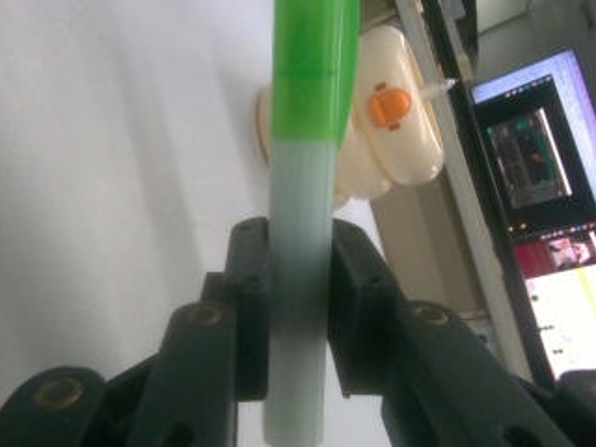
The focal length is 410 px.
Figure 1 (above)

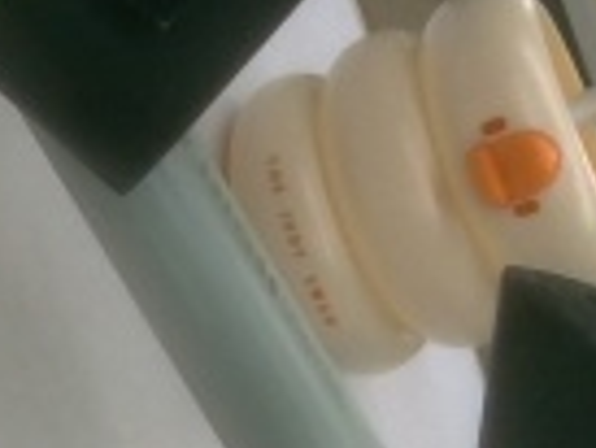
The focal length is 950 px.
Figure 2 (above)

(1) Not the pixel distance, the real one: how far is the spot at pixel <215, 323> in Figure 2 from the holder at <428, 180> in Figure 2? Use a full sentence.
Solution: The estimated distance from the holder at <428, 180> in Figure 2 to the spot at pixel <215, 323> in Figure 2 is 0.164 m.
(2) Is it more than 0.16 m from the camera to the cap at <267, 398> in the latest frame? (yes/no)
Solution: no
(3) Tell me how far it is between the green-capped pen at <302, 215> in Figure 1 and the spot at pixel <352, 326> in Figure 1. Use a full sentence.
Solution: The green-capped pen at <302, 215> in Figure 1 and the spot at pixel <352, 326> in Figure 1 are 0.023 m apart.
